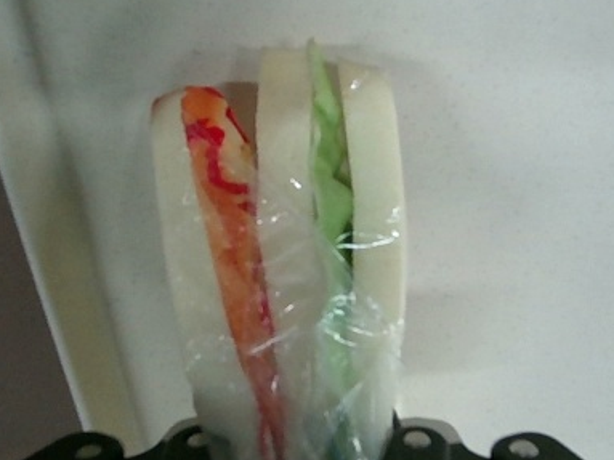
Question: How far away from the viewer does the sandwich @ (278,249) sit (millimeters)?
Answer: 118 millimetres

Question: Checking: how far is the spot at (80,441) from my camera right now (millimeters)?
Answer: 123 millimetres

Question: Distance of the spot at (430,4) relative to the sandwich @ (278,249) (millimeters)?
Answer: 74 millimetres

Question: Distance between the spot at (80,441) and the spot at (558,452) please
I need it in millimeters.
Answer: 88 millimetres

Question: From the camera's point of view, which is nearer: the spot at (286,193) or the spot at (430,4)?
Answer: The spot at (286,193)

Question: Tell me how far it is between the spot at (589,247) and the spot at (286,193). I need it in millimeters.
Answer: 102 millimetres

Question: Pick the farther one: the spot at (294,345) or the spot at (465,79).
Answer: The spot at (465,79)

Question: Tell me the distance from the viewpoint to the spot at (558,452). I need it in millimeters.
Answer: 109 millimetres

